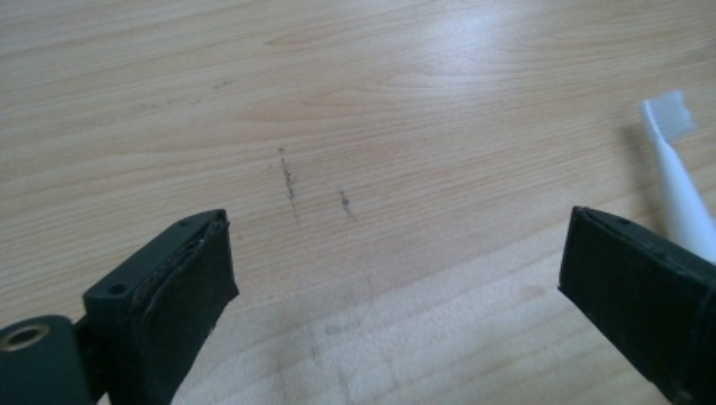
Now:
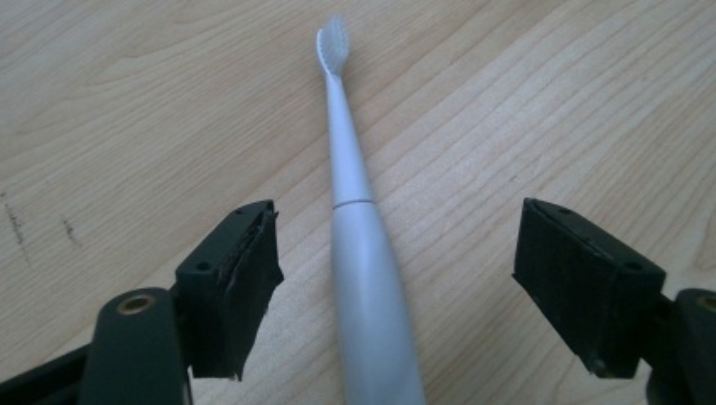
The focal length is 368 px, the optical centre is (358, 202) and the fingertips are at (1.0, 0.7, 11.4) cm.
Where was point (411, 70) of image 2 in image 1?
out of view
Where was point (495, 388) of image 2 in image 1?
out of view
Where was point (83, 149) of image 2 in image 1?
[368, 134]
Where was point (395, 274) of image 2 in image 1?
out of view
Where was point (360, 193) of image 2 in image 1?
out of view
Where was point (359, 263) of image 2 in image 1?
out of view
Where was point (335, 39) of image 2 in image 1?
[675, 111]
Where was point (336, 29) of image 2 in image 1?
[676, 103]
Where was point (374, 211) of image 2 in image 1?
out of view
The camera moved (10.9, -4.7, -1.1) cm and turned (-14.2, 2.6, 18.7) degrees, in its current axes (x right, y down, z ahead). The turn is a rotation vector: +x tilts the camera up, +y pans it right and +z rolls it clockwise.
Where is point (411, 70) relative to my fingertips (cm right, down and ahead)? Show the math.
In image 1: out of view, so can't triangulate
Depth by eye ≈ 16.3 cm
Right of the camera = (x - centre x) * depth / focal length = (411 - 358) * 16.3 / 368 = 2.3 cm
Down from the camera = (y - centre y) * depth / focal length = (70 - 202) * 16.3 / 368 = -5.8 cm
Offset = (right, down, depth) - fingertips = (2.3, -5.8, 16.3) - (1.0, 0.7, 11.4) = (1.3, -6.5, 4.9) cm
Is that point where the fingertips would close? no
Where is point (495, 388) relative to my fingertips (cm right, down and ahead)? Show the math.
In image 1: out of view, so can't triangulate
Depth by eye ≈ 12.5 cm
Right of the camera = (x - centre x) * depth / focal length = (495 - 358) * 12.5 / 368 = 4.7 cm
Down from the camera = (y - centre y) * depth / focal length = (388 - 202) * 12.5 / 368 = 6.3 cm
Offset = (right, down, depth) - fingertips = (4.7, 6.3, 12.5) - (1.0, 0.7, 11.4) = (3.7, 5.6, 1.1) cm
Is that point where the fingertips would close? no
